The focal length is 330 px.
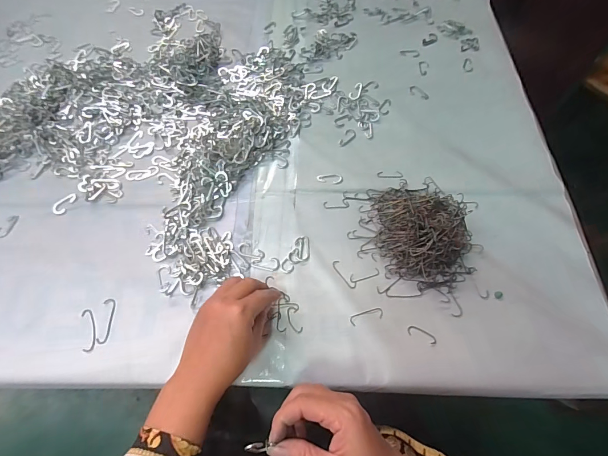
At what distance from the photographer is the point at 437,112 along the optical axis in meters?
0.556

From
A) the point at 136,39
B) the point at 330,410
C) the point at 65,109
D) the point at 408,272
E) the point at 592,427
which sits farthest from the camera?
the point at 592,427

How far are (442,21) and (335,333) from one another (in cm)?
64.9

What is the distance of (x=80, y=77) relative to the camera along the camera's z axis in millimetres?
595

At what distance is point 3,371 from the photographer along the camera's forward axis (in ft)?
1.246

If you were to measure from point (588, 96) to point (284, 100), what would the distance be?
82.3 cm

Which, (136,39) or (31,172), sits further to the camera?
(136,39)

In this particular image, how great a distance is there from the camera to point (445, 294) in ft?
1.372

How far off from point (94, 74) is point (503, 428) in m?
1.657

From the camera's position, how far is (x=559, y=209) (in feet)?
1.513

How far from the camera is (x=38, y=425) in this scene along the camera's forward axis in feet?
3.786

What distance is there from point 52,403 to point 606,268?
5.464 feet

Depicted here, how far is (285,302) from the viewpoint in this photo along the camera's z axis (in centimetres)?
41.5

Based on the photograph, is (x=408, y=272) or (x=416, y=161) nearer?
(x=408, y=272)

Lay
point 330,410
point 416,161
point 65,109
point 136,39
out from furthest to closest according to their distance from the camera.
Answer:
point 136,39, point 65,109, point 416,161, point 330,410

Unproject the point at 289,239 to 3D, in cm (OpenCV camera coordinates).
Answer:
(-2.0, 1.5, 45.3)

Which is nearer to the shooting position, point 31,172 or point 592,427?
point 31,172

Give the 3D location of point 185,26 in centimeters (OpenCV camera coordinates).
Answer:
(-24.1, -40.9, 67.0)

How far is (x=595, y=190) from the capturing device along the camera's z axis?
878 millimetres

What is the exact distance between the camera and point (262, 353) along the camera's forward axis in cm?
38.8

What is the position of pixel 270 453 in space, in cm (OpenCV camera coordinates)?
(-2.7, 18.1, 26.5)

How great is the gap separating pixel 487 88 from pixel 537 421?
1201 millimetres

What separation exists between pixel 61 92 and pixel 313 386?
25.25 inches
